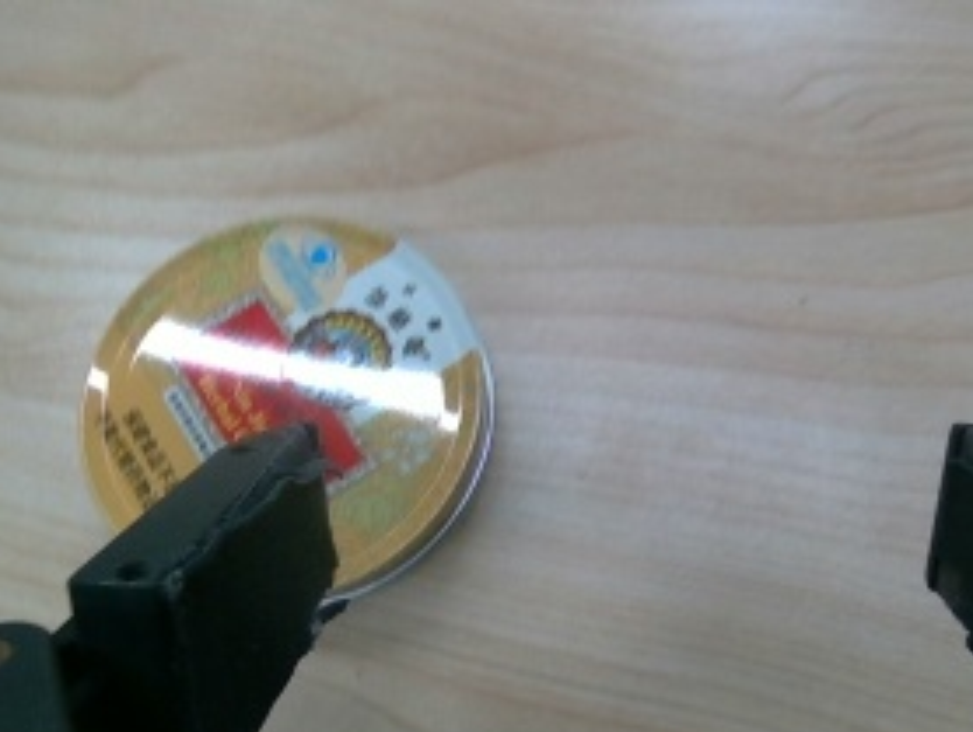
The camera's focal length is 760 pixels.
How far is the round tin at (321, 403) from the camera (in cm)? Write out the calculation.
Real size ≈ 7.1 cm
Endpoints: (106, 333), (486, 457)
Size in pixels = sqrt((486 - 106)^2 + (457 - 333)^2) = 400 px
Distance = focal length * real size / size in pixels = 760 * 7.1 / 400 = 13.5 cm
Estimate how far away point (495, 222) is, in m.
0.17
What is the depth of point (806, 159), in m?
0.17
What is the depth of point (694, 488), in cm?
15.0
